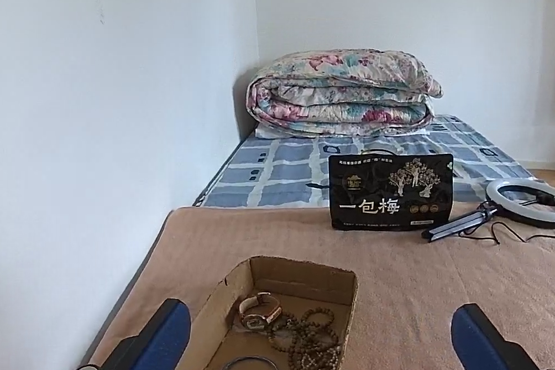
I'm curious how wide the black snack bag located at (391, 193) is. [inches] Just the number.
5.7
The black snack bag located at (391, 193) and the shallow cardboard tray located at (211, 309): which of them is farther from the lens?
black snack bag
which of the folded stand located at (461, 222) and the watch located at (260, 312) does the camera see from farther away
folded stand
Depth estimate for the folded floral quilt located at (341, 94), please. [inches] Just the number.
48.2
